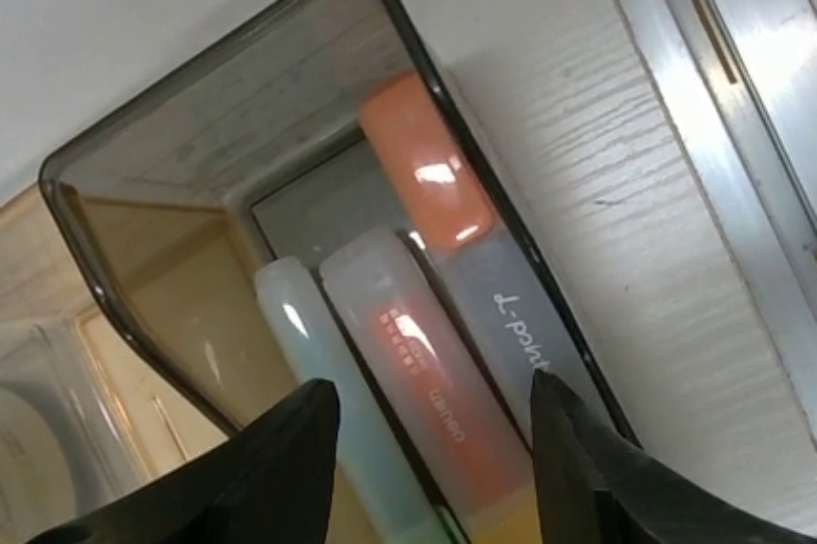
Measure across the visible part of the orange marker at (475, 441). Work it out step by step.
Physical size ≈ 2.3 cm
Edge pixels: (429, 469), (510, 422)
Size in pixels = √((510 − 429)² + (469 − 422)²) = 94 px
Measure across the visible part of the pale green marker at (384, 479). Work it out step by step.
Physical size ≈ 1.4 cm
Edge pixels: (357, 494), (408, 467)
Size in pixels = √((408 − 357)² + (494 − 467)²) = 58 px
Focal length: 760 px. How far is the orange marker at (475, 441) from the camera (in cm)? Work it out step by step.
Depth = focal length × physical size ÷ size in pixels = 760 × 2.3 ÷ 94 = 18.6 cm
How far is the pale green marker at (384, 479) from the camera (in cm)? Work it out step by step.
Depth = focal length × physical size ÷ size in pixels = 760 × 1.4 ÷ 58 = 18.3 cm
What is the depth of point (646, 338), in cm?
18.8
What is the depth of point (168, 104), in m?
0.143
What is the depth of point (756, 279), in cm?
19.2
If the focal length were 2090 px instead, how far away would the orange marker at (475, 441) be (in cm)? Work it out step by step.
Depth = focal length × physical size ÷ size in pixels = 2090 × 2.3 ÷ 94 = 51.1 cm
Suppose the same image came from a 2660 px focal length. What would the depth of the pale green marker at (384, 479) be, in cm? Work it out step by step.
Depth = focal length × physical size ÷ size in pixels = 2660 × 1.4 ÷ 58 = 64.2 cm
